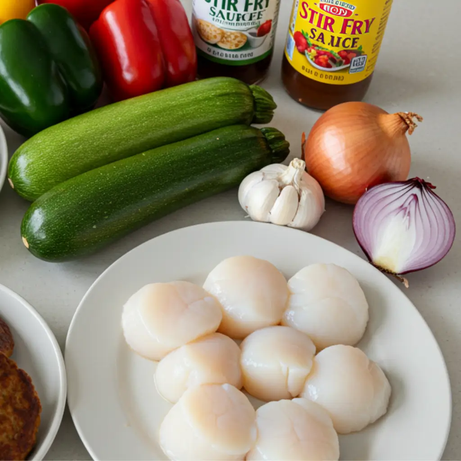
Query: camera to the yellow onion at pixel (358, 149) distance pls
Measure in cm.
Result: It's roughly 57.3 cm from the lens.
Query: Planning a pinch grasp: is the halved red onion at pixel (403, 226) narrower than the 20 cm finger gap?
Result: Yes.
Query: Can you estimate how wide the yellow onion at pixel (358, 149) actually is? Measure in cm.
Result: 6.1 cm wide.
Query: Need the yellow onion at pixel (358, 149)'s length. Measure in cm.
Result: close to 8.6 cm
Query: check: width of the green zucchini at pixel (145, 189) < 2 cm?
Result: No.
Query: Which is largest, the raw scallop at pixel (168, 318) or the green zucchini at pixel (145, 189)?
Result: That's the green zucchini.
